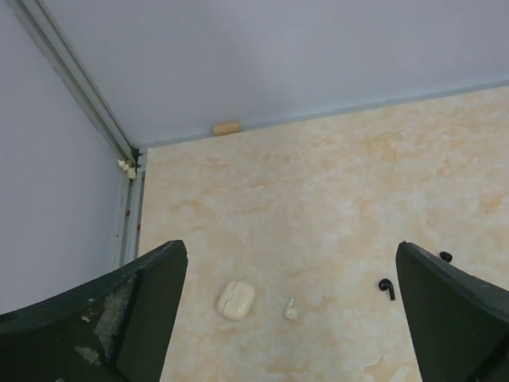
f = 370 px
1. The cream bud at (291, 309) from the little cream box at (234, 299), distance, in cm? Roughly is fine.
About 8 centimetres.
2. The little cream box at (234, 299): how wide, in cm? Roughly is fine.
About 5 centimetres, judging by the image.
